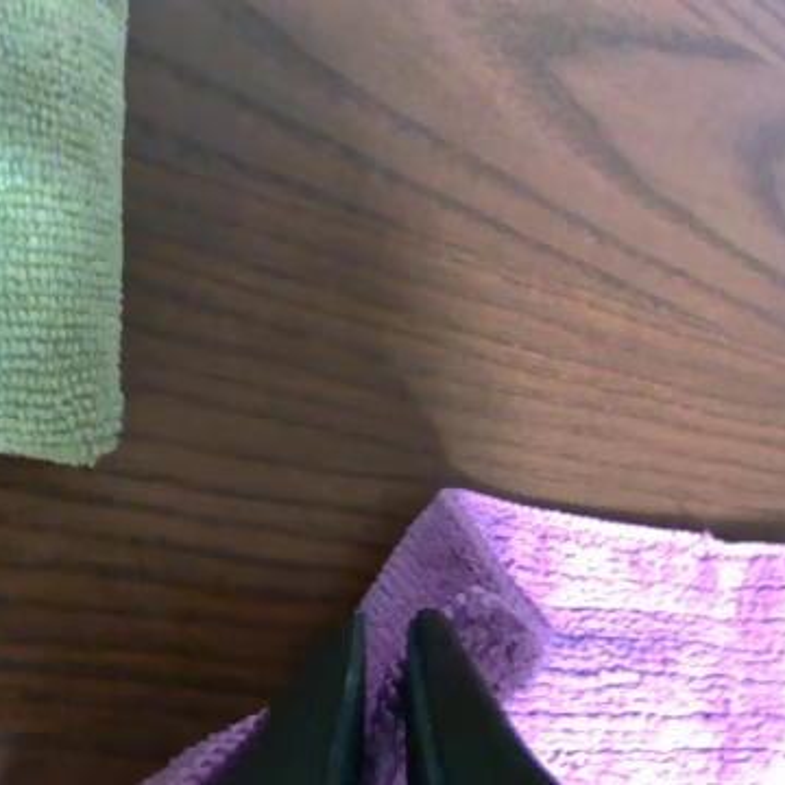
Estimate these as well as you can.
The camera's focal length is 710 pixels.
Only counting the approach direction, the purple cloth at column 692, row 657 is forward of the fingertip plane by 5.1 cm.
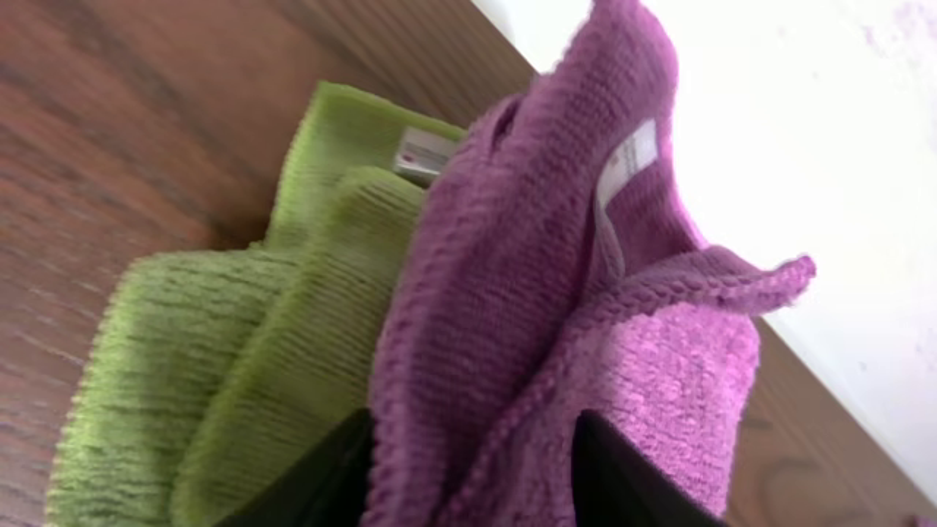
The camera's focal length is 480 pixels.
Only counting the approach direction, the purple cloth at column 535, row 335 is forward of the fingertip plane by 1.8 cm.
